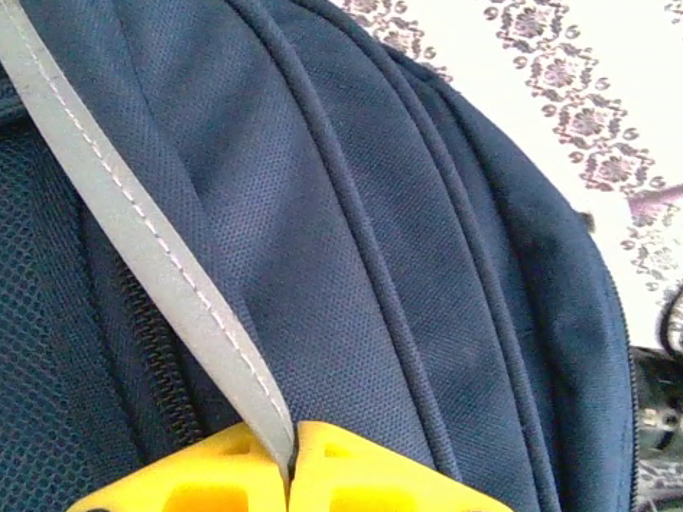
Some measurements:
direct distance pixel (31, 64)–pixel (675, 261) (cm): 69.8
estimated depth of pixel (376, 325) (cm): 11.8
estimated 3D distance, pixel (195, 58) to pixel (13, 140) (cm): 4.1
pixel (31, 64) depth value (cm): 8.7
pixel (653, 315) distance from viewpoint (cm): 69.7
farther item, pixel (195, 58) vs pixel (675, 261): pixel (675, 261)
